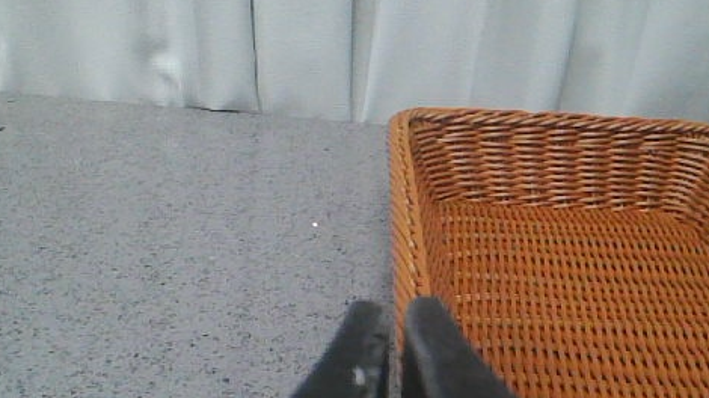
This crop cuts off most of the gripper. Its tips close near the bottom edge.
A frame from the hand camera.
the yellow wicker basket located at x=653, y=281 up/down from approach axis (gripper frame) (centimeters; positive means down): 13.1
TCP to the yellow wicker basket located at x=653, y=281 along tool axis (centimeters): 27.3
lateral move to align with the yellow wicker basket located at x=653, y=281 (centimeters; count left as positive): -15.0
